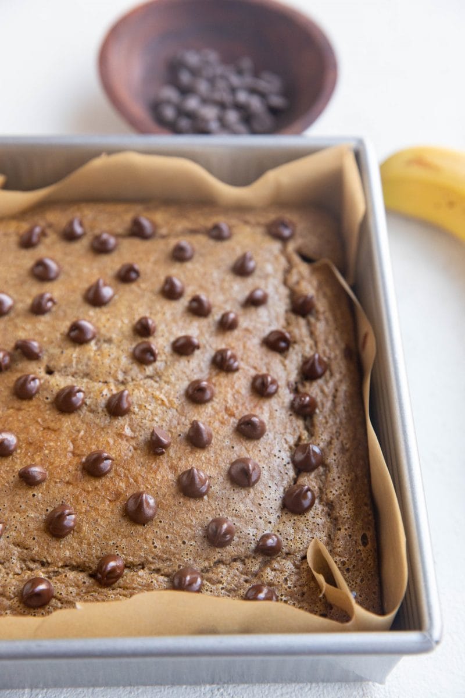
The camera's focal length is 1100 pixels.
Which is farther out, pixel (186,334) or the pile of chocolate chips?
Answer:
the pile of chocolate chips
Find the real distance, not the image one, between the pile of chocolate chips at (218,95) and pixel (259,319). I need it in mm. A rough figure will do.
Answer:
154 mm
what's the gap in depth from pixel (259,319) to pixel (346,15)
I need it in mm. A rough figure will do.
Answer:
156 mm
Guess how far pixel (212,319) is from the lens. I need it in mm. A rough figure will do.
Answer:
500 mm
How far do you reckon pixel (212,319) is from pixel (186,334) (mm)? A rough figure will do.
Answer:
14 mm
